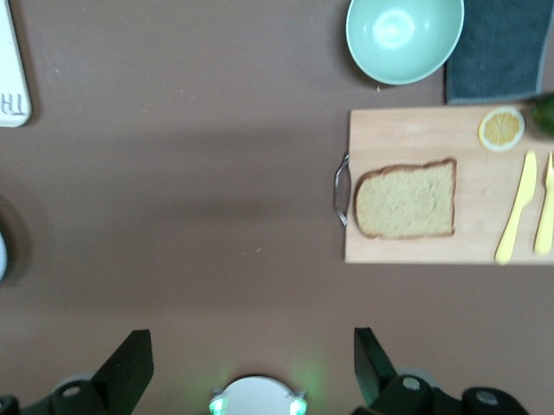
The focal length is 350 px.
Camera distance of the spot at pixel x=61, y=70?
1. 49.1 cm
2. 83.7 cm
1. 49.1 cm
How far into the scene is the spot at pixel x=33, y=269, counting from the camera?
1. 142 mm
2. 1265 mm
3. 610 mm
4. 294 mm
3. 610 mm
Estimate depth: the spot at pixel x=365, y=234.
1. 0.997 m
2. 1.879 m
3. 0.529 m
3. 0.529 m
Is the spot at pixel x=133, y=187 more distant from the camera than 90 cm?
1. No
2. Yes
1. No
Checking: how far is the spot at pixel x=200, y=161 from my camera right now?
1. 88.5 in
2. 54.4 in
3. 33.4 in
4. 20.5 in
4. 20.5 in
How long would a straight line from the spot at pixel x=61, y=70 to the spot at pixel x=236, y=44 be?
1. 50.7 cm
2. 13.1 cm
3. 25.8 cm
3. 25.8 cm
